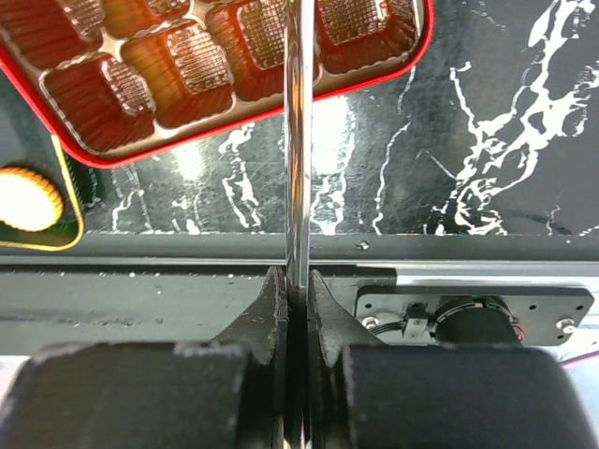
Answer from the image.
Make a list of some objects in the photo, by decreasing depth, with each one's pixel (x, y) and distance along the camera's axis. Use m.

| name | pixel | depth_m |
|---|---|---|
| yellow round pastry | [29, 202] | 0.254 |
| yellow rimmed container | [39, 163] | 0.249 |
| red plastic tray | [23, 86] | 0.167 |

